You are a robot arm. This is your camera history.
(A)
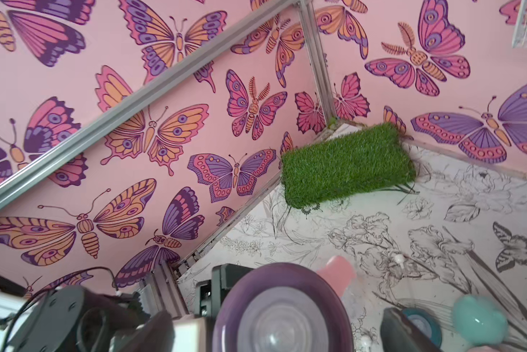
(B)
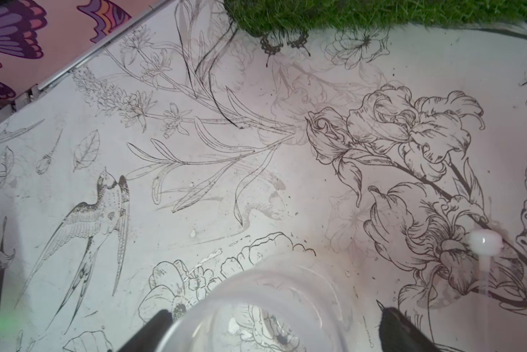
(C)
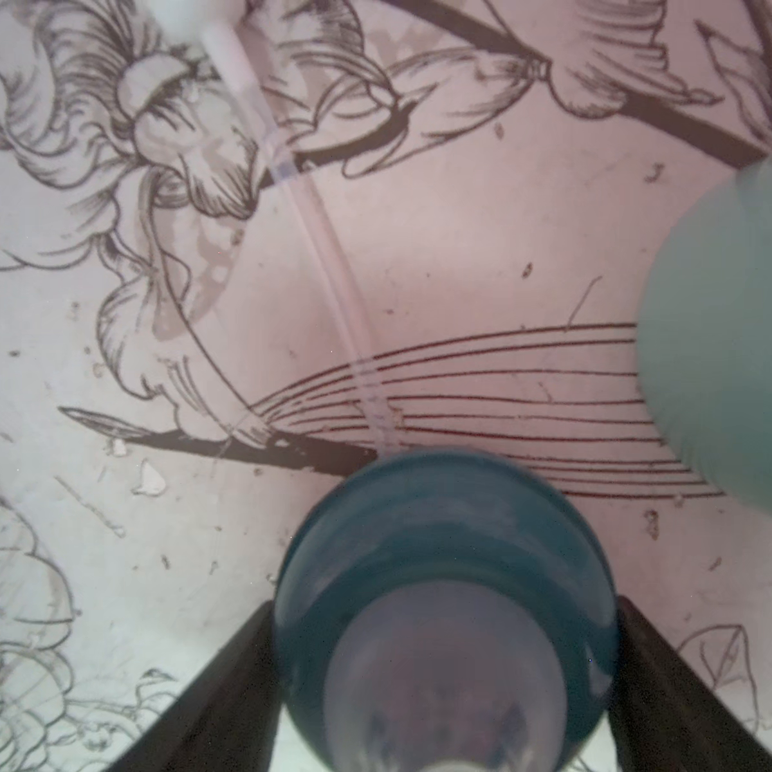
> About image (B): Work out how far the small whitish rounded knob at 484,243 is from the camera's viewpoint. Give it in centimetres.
Around 16.2 centimetres.
